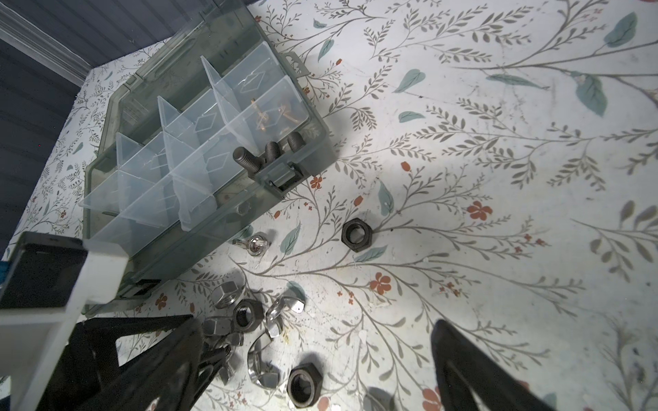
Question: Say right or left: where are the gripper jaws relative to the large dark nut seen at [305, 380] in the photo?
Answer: right

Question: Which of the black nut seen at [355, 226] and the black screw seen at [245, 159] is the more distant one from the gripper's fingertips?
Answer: the black screw

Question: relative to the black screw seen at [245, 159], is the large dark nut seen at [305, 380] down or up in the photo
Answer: down

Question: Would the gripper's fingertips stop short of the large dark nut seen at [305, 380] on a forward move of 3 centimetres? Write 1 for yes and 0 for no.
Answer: 1

